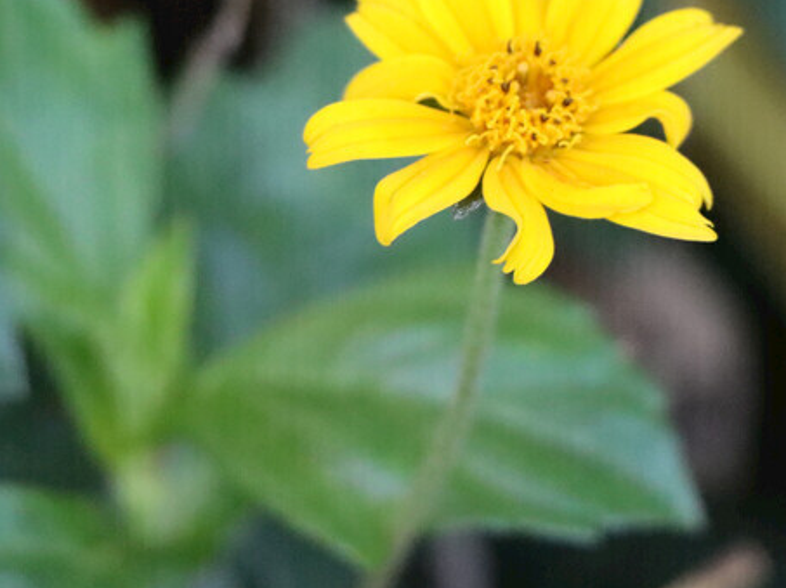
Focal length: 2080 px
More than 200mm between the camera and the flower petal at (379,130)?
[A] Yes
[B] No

B

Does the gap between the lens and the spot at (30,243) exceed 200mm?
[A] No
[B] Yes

A

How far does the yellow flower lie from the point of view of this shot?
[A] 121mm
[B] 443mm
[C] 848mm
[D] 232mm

A

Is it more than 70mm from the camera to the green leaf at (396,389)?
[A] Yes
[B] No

A

